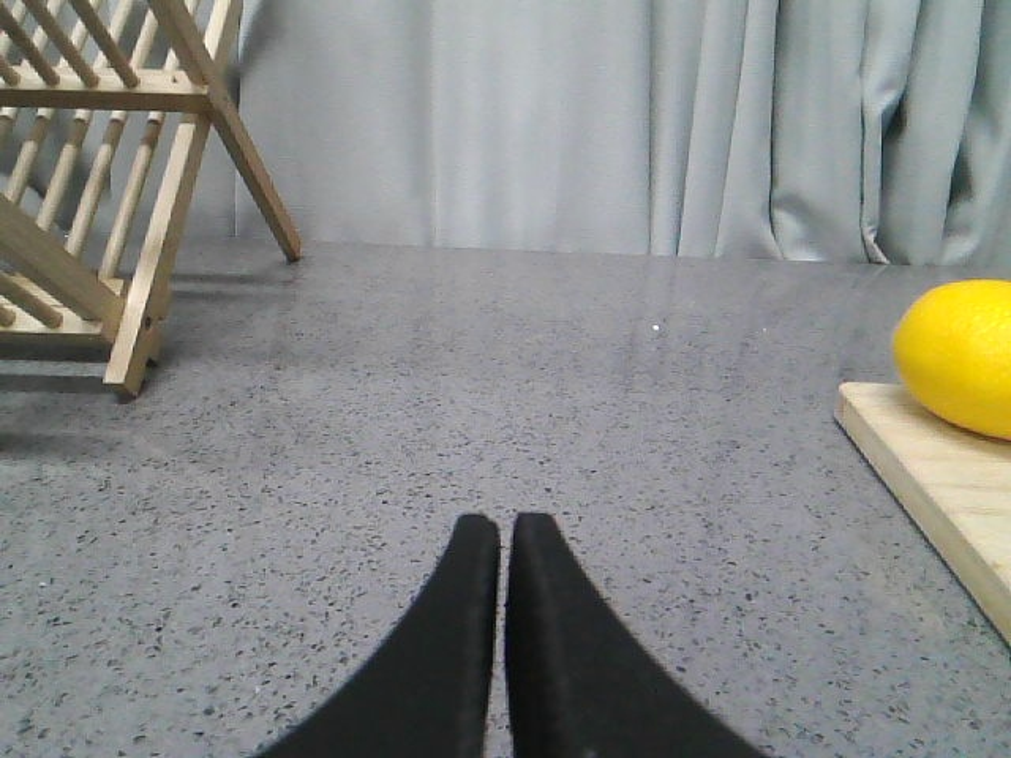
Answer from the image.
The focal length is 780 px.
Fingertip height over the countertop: 4in.
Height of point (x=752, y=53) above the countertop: 7in.
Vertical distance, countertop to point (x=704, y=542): 0in.
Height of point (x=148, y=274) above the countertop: 2in.
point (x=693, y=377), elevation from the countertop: 0in.
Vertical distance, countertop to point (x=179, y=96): 5in.
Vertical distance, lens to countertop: 7in.
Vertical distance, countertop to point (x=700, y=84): 6in.
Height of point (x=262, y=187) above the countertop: 3in.
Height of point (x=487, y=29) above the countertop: 7in.
